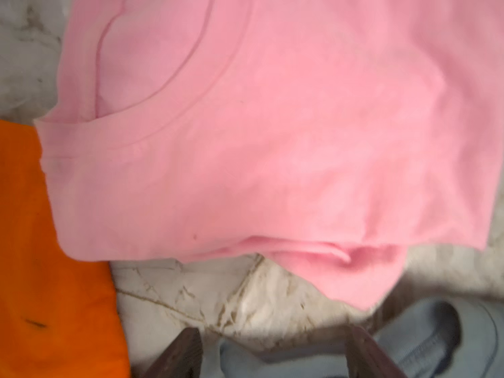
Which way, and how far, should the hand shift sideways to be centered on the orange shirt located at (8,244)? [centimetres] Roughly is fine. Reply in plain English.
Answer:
The lateral move that lines the hand up with the orange shirt located at (8,244) is 16 cm to the left.
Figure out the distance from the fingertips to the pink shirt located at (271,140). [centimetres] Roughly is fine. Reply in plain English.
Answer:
From the fingertips, the distance to the pink shirt located at (271,140) comes to 9 cm.
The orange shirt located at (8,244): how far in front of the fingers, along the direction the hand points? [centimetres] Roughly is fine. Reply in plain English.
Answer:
To be level with the orange shirt located at (8,244), the gripper must still advance 5 cm.
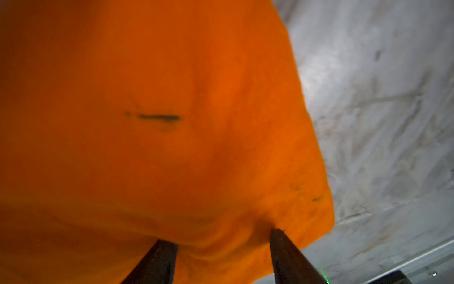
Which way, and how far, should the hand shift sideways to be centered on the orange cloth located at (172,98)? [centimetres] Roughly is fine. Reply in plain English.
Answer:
The lateral move that lines the hand up with the orange cloth located at (172,98) is 2 cm to the left.
